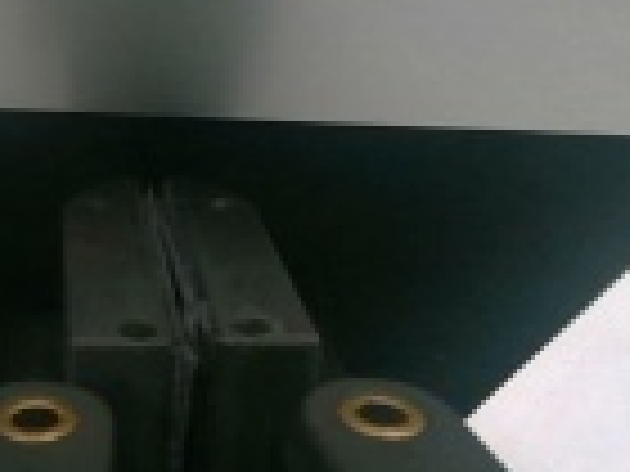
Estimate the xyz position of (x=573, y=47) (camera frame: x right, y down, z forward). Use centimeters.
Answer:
(2.5, -1.9, 10.6)

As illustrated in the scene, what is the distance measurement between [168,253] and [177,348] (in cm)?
1.3

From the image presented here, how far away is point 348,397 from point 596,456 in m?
0.182

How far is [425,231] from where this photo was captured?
0.104 meters

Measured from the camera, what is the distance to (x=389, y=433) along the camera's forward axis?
0.070 m

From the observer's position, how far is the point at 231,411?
7.6 cm

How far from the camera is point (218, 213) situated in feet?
0.295

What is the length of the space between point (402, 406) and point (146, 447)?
1.9 cm

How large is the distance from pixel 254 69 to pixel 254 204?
2.0cm

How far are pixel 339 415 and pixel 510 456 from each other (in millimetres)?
173

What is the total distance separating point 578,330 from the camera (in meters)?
0.269

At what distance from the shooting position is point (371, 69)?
8.4 cm

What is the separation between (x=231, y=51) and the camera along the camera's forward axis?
3.12 inches

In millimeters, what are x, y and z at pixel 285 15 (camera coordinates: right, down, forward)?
(-2, -17, 77)

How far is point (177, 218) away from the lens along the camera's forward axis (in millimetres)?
89

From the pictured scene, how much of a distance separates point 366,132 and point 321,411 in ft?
0.095

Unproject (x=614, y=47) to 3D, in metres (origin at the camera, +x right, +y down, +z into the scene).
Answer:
(0.029, -0.019, 0.108)

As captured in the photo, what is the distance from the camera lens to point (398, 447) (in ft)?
0.225
